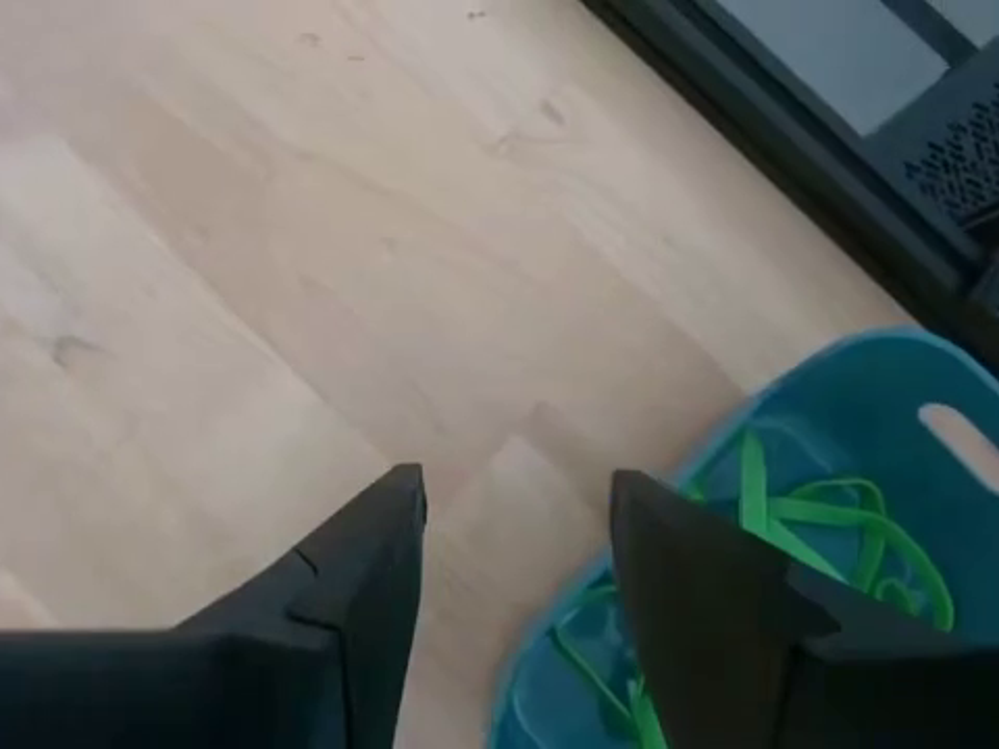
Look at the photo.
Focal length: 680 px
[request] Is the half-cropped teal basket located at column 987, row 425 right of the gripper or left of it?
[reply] right
